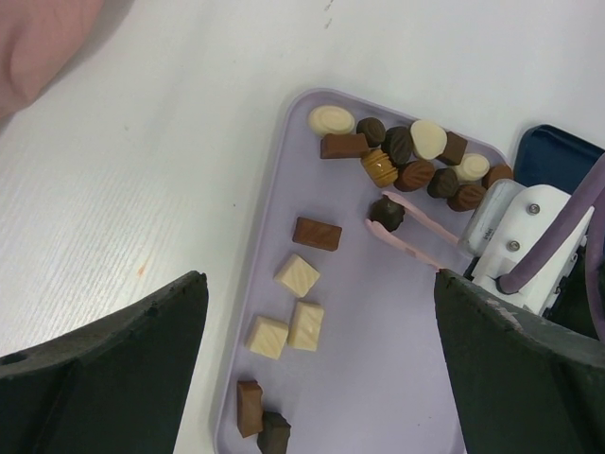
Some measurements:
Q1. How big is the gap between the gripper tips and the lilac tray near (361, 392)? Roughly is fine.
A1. About 9 inches.

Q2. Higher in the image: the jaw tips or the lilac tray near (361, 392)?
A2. The jaw tips.

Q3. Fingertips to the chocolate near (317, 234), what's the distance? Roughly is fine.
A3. 7 inches.

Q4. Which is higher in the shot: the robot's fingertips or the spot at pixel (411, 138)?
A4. The spot at pixel (411, 138).

